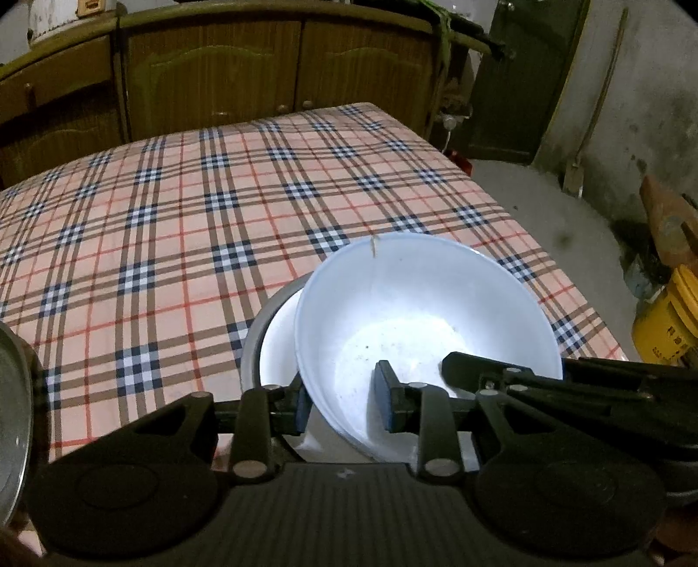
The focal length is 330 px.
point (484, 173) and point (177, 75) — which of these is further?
point (484, 173)

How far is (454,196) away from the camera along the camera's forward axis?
423 millimetres

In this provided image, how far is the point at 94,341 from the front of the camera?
0.655ft

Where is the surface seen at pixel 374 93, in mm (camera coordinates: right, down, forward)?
(59, -471, 653)

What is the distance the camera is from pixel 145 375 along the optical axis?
0.20m

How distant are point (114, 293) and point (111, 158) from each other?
0.989ft

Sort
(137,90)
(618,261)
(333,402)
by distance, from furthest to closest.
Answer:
(618,261)
(137,90)
(333,402)

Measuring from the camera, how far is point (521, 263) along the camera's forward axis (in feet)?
1.15

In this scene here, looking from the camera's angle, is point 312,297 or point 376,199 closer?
point 312,297

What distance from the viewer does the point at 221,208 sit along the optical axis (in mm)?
328

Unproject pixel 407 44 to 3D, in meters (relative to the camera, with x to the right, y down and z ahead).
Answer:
(0.134, -0.575, 0.573)

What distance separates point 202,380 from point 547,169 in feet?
7.81

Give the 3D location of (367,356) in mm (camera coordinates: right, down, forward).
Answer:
(10, 31, 163)

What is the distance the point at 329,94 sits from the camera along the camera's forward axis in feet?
2.04

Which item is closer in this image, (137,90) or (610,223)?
(137,90)

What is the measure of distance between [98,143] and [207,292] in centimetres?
56.3

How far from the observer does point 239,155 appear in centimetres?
40.6

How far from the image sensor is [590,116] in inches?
54.60

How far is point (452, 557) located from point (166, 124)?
2.411 feet

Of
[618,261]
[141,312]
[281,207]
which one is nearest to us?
[141,312]

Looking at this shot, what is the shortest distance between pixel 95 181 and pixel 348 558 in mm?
501

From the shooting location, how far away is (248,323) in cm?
23.9

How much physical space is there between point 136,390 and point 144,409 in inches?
0.65
